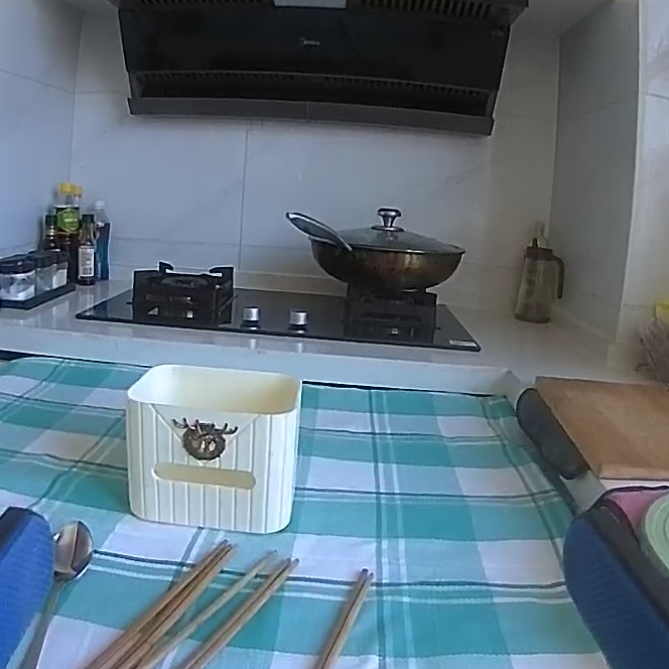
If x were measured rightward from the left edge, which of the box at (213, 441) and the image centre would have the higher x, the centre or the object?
the centre
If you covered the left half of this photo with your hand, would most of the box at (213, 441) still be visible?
no
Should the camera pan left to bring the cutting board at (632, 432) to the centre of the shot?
no
